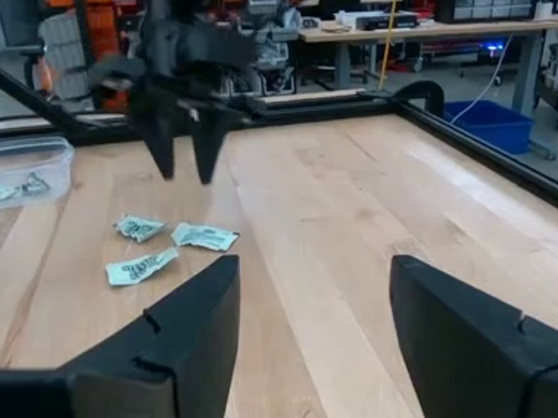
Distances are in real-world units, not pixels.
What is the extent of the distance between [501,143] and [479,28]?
63.4cm

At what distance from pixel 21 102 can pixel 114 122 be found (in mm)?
129

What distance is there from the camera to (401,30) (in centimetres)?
233.5

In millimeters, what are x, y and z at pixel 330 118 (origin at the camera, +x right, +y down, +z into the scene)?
(82, -145, 760)

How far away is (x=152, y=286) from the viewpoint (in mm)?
384

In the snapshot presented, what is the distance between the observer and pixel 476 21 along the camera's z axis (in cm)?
250.8

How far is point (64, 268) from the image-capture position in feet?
1.343

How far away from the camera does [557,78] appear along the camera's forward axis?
3133 millimetres

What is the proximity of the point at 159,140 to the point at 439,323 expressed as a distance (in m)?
0.376

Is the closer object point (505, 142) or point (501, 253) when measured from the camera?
point (501, 253)

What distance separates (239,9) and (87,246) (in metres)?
2.003

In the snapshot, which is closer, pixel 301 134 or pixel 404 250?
pixel 404 250

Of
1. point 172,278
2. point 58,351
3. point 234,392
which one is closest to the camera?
point 234,392

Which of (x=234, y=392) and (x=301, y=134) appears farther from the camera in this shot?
(x=301, y=134)

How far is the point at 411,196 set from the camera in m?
0.512

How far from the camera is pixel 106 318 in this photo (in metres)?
0.349

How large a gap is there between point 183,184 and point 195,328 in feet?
1.626

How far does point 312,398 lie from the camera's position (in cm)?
28.3

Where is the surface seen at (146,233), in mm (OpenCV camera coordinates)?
(-127, 23, 454)

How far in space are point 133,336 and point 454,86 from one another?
161.30 inches

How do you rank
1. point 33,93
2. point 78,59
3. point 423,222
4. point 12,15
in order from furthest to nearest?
point 12,15
point 78,59
point 33,93
point 423,222

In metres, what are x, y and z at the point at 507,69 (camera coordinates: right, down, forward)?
(1.806, -1.105, 3.765)

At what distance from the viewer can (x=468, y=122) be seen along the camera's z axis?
2.810m
